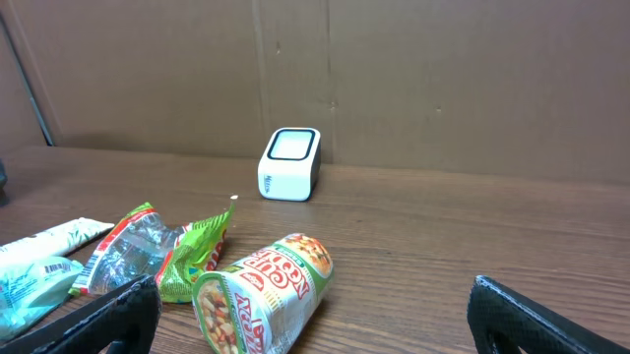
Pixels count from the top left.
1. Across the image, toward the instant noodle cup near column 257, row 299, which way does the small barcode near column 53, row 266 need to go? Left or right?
right
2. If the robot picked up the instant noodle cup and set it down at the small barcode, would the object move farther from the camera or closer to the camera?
farther
